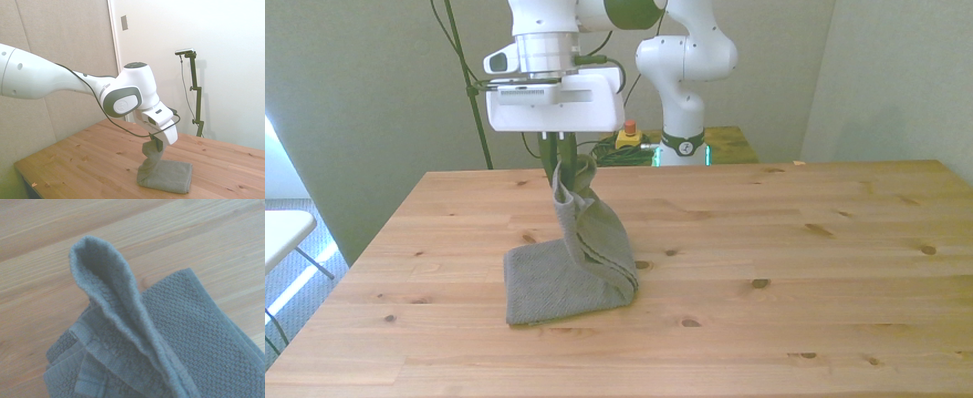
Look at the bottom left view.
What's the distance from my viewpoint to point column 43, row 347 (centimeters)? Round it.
Approximately 30 centimeters
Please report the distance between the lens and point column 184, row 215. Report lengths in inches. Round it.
Approximately 13 inches
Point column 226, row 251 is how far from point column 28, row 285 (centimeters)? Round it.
Approximately 26 centimeters
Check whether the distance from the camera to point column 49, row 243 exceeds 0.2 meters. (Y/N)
Y
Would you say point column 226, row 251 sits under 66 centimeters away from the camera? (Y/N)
Y
